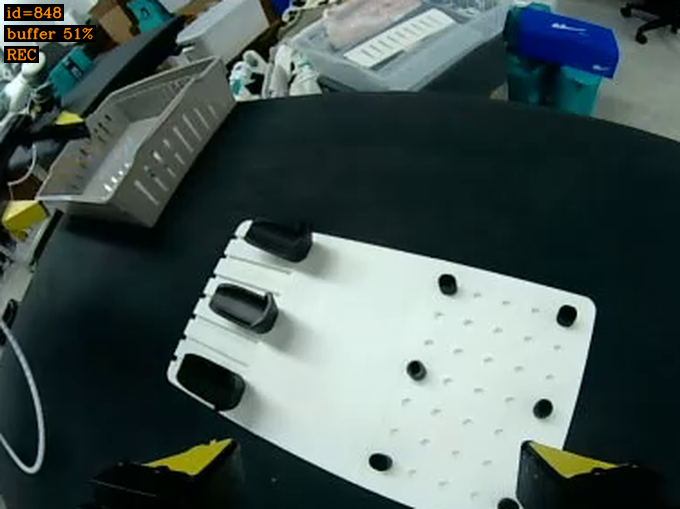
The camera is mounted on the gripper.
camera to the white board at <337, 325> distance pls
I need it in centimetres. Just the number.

26.0

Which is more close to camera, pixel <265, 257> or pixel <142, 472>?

pixel <142, 472>

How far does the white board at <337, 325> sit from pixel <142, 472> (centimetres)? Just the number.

18.8

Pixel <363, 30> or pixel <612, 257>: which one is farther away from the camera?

pixel <363, 30>

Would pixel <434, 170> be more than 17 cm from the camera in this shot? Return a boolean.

True

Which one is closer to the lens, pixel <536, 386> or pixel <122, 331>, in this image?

pixel <536, 386>

